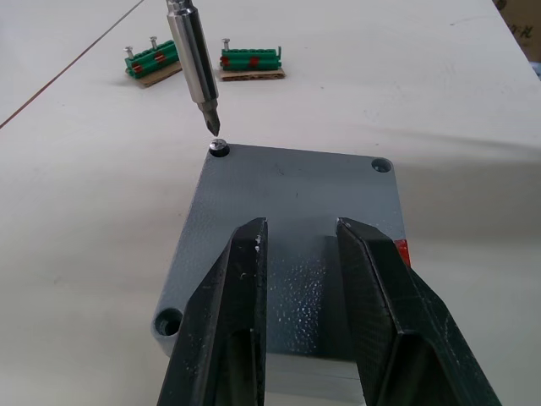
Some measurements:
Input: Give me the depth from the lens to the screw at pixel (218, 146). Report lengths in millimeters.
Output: about 125 mm
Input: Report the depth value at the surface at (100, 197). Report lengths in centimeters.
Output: about 19.0 cm
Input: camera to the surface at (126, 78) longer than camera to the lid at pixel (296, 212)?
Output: yes
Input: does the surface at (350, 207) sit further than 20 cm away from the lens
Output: no
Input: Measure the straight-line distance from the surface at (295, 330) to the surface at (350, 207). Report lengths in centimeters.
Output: about 4.6 cm
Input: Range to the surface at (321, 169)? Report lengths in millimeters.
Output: about 123 mm
